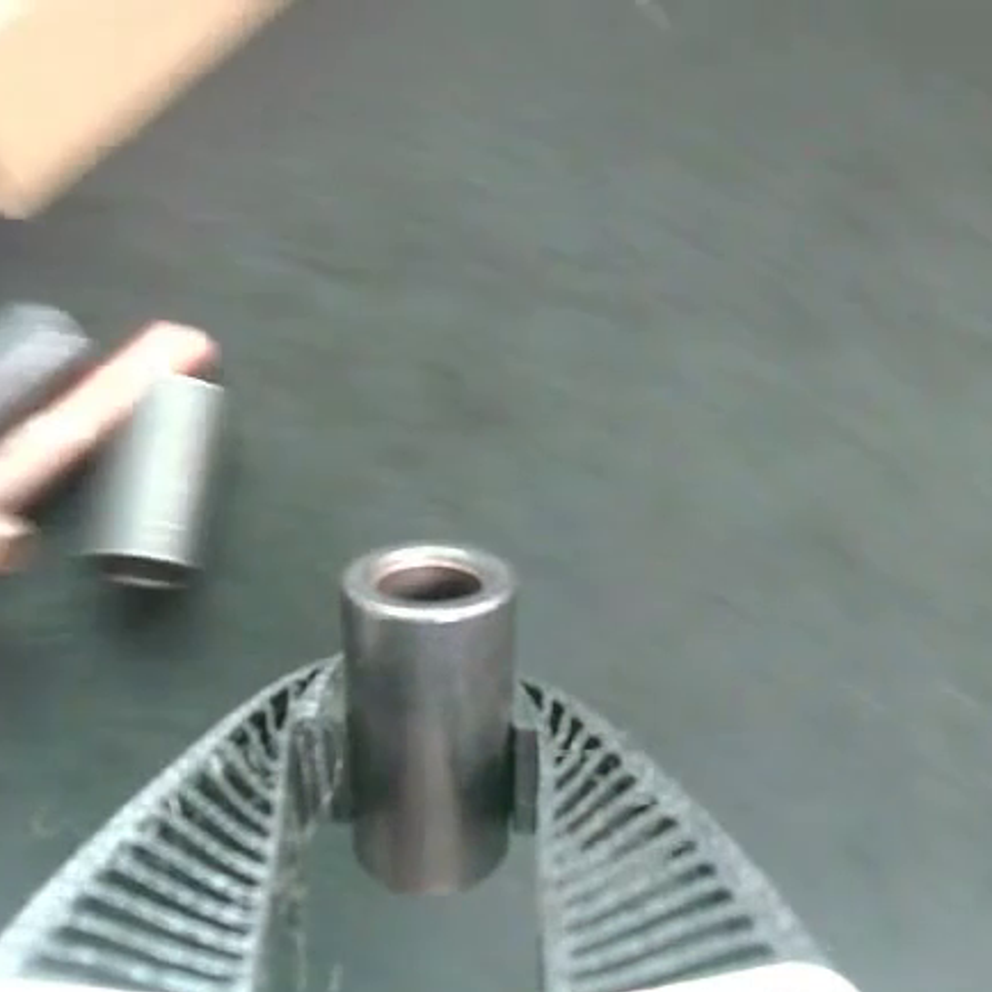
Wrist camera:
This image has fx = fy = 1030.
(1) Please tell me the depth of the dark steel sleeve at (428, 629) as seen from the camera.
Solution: about 10 centimeters
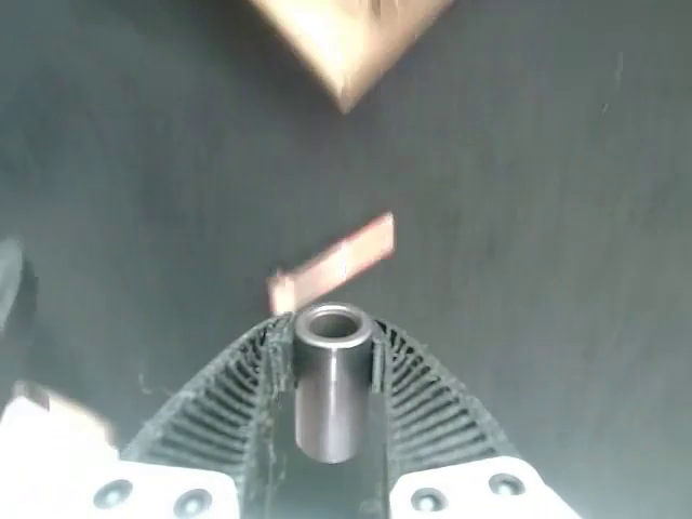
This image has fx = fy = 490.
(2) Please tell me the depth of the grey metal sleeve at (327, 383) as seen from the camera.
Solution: about 11 centimeters
